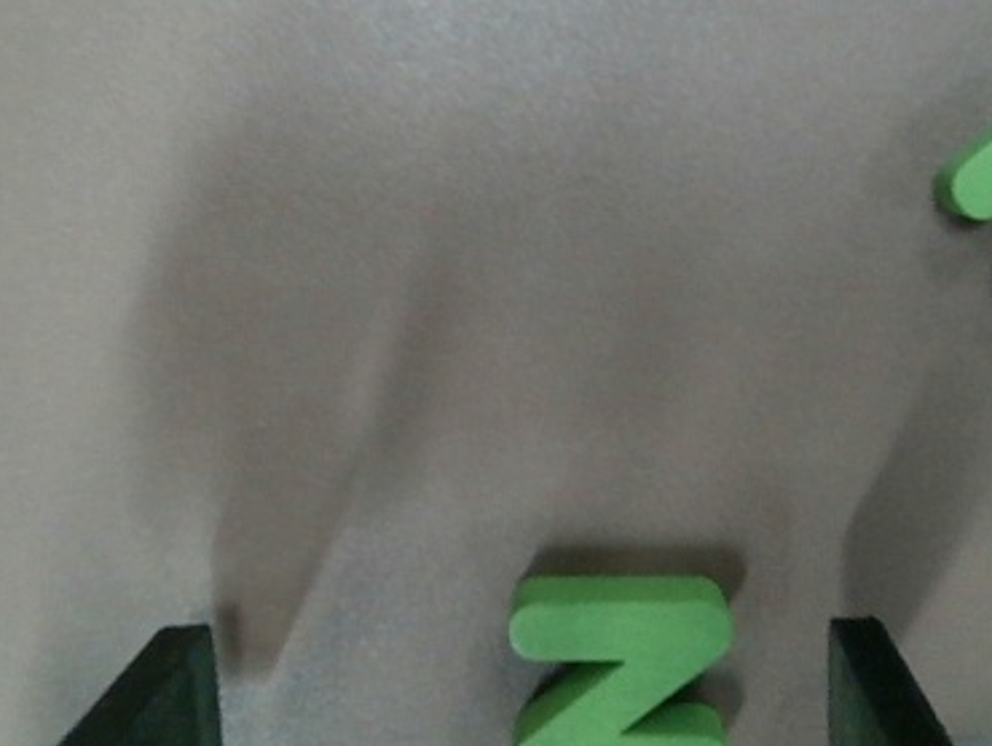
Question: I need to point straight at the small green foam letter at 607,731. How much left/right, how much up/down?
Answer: To line the gripper up with the small green foam letter at 607,731, it should move 0.5 inches to the right and 0.2 inches down.

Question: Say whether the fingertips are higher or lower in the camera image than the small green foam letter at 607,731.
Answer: In the camera image, the fingertips appear higher than the small green foam letter at 607,731.

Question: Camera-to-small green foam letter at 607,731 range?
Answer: The distance from the camera to the small green foam letter at 607,731 comes out to 5.8 inches.

